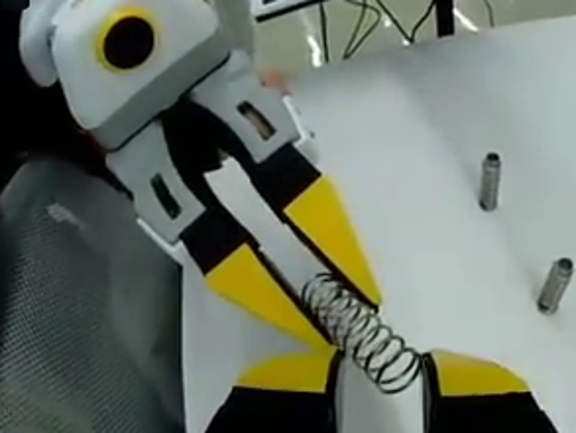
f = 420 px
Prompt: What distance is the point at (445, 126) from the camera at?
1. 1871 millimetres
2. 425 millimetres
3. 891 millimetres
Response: 2.

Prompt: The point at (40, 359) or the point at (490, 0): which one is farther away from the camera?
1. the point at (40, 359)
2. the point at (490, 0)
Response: 2.

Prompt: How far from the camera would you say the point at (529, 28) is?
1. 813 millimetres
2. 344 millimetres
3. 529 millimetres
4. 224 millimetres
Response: 3.

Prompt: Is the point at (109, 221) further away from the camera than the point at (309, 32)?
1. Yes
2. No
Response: 2.

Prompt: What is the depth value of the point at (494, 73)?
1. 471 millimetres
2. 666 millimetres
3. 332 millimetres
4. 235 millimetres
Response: 1.

